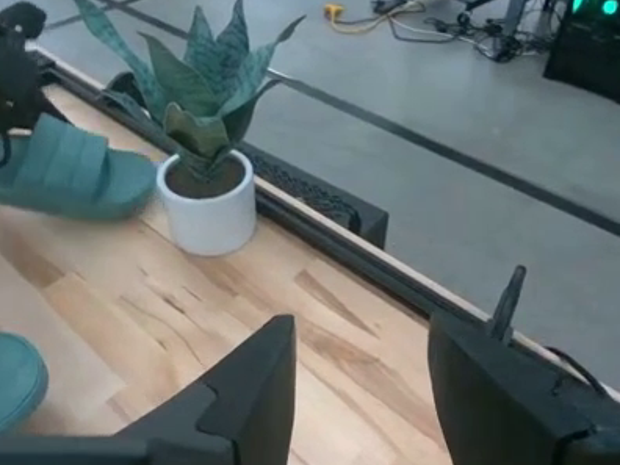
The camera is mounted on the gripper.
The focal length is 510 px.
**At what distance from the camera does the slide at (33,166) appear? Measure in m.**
Approximately 0.5 m

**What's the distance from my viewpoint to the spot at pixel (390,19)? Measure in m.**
Approximately 3.1 m

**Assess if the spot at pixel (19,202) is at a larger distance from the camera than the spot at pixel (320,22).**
No

